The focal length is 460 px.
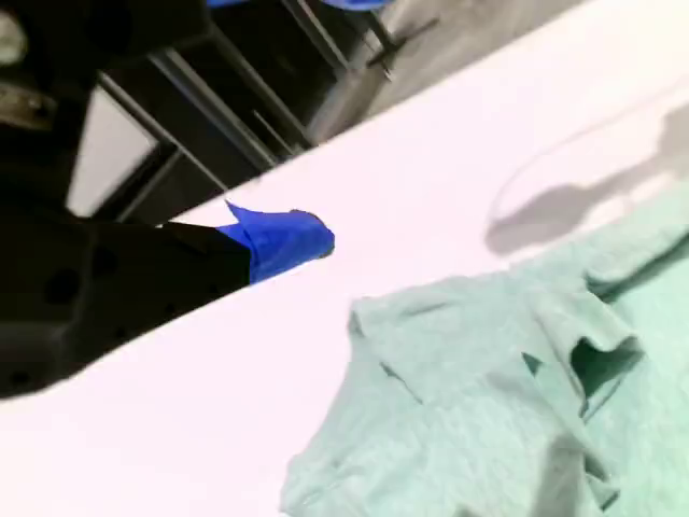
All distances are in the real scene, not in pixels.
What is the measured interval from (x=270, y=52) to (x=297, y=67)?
0.119m

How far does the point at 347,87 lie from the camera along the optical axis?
2.009 meters

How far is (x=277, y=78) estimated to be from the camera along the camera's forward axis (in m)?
1.870

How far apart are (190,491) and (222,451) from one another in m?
0.026

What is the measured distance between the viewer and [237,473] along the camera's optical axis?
0.222m

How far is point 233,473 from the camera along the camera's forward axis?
0.224 metres

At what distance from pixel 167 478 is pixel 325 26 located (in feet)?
6.678

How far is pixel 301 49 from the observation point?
6.206ft

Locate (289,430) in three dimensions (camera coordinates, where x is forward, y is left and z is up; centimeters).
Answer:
(21.3, 3.6, -9.1)

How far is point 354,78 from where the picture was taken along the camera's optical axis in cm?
202.7

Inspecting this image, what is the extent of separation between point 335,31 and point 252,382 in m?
2.032

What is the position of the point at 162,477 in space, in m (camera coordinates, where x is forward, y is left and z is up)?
(0.261, 0.113, -0.138)

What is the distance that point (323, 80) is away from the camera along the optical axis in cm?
197.9

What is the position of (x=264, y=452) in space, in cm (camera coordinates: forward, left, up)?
(21.6, 4.8, -10.3)

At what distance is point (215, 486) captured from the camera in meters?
0.227

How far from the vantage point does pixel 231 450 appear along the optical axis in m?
0.234
